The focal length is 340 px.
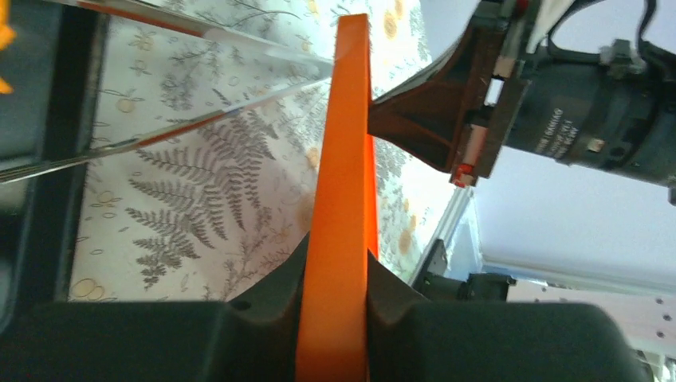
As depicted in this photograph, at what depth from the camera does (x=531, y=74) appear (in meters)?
0.16

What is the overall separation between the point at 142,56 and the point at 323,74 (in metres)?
0.18

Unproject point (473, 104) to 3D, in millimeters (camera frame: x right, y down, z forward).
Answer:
(73, -49, 187)

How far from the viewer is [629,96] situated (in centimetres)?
16.0

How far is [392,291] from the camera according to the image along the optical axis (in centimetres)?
8.4

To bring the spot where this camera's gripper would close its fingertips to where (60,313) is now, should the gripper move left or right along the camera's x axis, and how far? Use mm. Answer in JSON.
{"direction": "left", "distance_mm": 25}

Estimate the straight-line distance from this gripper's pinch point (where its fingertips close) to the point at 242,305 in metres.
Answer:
0.08

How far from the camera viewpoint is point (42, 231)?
6.64 inches

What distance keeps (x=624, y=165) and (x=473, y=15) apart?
0.11 meters

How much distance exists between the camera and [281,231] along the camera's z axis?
0.31 meters

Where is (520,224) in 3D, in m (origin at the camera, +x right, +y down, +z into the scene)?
(0.412, 0.067, 0.779)

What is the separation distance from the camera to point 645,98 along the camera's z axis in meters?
0.16

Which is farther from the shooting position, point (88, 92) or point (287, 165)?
point (287, 165)

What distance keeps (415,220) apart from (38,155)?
1.528 feet

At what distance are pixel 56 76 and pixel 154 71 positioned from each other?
0.173 feet

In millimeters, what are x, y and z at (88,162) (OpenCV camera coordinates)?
(-137, -18, 185)

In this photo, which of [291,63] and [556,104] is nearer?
[556,104]

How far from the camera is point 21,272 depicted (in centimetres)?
16.8

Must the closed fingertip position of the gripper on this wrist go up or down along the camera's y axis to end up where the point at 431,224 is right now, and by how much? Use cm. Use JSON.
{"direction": "down", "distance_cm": 3.4}

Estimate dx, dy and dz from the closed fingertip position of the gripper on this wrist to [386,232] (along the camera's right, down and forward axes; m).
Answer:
(0.065, 0.033, 0.319)

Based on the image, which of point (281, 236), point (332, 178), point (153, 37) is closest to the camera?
point (332, 178)

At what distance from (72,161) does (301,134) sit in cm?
18.8

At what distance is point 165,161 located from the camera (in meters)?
0.23

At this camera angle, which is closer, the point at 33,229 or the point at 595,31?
the point at 33,229

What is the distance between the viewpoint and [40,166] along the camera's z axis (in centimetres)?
17.2

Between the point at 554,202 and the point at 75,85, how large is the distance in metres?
0.79

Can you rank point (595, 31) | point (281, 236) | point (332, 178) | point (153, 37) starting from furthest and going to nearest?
point (595, 31)
point (281, 236)
point (153, 37)
point (332, 178)
